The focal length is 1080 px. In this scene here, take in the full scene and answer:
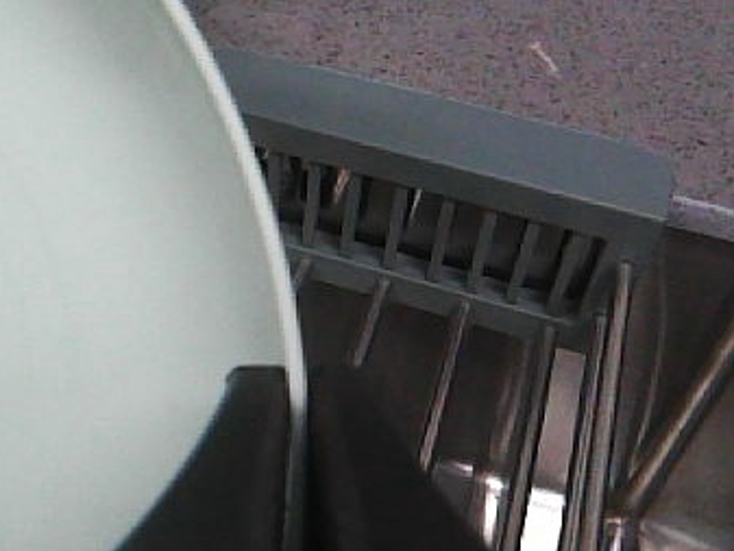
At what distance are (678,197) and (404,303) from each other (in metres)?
0.111

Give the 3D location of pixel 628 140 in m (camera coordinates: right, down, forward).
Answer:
(0.102, -0.053, 0.430)

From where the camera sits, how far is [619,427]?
1.255ft

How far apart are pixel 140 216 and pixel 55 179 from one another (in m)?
0.014

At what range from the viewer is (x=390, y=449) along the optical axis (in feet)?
0.326

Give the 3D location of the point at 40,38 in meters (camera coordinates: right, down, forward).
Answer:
(-0.044, -0.032, 0.142)

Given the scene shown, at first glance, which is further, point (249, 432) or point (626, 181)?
point (626, 181)

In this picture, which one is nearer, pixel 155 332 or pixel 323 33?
pixel 155 332

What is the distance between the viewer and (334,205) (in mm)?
446

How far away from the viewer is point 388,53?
455 mm

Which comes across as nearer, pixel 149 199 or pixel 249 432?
pixel 249 432

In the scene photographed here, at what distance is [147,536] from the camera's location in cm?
8.3

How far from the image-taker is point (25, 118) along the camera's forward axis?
0.146 metres

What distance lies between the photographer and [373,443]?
0.328 ft

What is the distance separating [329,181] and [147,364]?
0.299 metres

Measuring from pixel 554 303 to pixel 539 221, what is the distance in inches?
1.38

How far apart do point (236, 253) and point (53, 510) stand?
0.151 ft

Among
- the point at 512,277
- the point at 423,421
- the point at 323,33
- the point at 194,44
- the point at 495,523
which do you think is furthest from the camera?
the point at 323,33

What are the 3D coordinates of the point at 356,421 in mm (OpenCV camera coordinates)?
(-1, 14, 104)

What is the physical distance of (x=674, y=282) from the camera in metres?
0.425

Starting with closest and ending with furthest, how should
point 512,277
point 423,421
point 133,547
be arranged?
point 133,547 < point 423,421 < point 512,277

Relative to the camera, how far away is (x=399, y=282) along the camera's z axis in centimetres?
44.5

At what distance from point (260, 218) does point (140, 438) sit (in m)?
0.038
